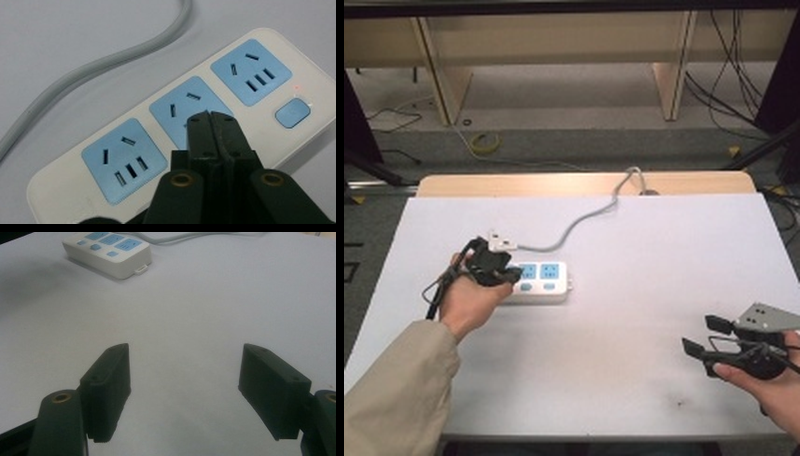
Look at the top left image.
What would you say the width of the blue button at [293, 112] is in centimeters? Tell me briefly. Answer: To grasp the blue button at [293, 112], the gripper must open about 1 centimeter.
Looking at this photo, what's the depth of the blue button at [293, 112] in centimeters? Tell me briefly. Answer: The blue button at [293, 112] has a depth from the camera of 14 centimeters.
